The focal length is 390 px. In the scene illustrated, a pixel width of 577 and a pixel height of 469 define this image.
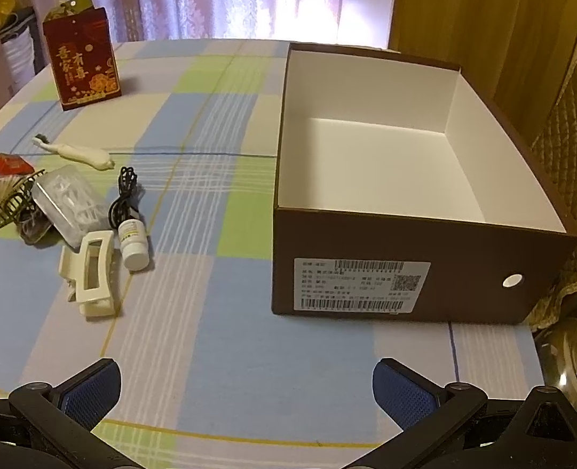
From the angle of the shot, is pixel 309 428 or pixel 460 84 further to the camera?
pixel 460 84

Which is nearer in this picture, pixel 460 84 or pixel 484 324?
pixel 484 324

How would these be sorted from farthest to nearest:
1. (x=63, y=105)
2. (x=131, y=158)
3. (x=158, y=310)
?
(x=63, y=105) > (x=131, y=158) > (x=158, y=310)

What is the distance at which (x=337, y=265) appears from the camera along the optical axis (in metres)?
0.286

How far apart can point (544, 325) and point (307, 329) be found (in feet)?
2.237

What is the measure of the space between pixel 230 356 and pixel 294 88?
0.387 meters

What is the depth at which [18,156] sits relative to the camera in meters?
0.464

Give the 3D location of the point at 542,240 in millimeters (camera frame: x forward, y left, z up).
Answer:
(259, -193, -1)

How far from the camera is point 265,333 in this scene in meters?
0.321

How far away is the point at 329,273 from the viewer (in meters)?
0.293

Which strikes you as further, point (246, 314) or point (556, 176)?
point (556, 176)

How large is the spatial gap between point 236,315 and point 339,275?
98mm

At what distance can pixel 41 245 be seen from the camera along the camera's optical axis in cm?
37.6

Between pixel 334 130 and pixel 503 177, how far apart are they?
0.809ft

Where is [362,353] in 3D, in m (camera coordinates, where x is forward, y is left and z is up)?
(0.313, -0.062, -0.096)

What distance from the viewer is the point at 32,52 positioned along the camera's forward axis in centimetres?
140.6

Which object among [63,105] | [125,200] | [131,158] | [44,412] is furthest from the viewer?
[63,105]

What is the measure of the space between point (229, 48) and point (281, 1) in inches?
36.65

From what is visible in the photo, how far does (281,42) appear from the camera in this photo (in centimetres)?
81.3

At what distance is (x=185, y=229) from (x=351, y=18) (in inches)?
56.89

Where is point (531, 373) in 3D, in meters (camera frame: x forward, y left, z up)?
(0.299, -0.225, -0.118)

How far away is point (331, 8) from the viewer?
1.493 meters

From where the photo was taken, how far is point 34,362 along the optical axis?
0.280 meters
